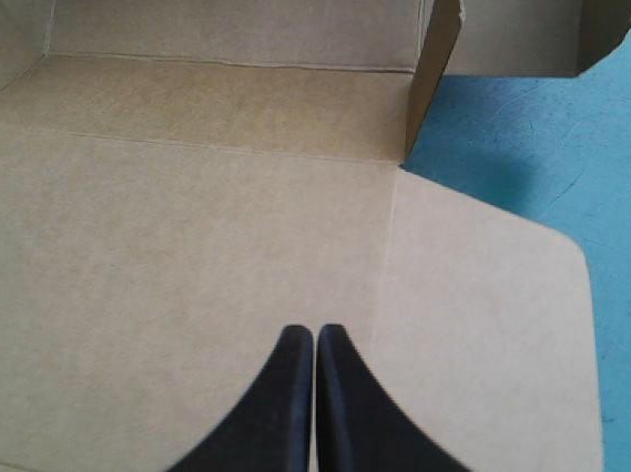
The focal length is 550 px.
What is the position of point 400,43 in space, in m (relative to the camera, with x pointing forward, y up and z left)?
(0.368, 0.130, -0.057)

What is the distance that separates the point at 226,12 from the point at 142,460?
11.67 inches

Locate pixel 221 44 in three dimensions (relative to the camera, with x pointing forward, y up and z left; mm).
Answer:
(387, 137, 67)

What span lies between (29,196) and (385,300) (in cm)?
21.4

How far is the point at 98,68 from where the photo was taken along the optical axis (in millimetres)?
387

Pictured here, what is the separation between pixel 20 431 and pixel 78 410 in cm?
2.5

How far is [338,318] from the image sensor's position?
0.282 m

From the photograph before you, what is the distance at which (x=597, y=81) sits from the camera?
1.364 feet

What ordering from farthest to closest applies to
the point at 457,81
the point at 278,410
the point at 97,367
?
1. the point at 457,81
2. the point at 97,367
3. the point at 278,410

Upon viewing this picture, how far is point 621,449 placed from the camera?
24.9cm

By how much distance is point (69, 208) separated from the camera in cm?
31.5

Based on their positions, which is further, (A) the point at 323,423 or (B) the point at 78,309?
(B) the point at 78,309

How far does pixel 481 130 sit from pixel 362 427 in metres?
0.329

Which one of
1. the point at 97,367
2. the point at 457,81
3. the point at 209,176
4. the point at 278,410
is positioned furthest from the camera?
the point at 457,81

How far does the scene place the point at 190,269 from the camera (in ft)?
0.970

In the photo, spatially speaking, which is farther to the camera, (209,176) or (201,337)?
(209,176)

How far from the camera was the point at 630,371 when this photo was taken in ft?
0.894

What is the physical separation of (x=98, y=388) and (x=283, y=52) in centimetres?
24.8

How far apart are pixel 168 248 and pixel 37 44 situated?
21.5 centimetres

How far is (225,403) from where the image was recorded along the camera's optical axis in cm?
25.1

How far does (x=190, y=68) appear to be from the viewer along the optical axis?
385mm

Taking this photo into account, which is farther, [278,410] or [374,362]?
[374,362]

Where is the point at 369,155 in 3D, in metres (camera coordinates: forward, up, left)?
(0.343, 0.051, -0.034)
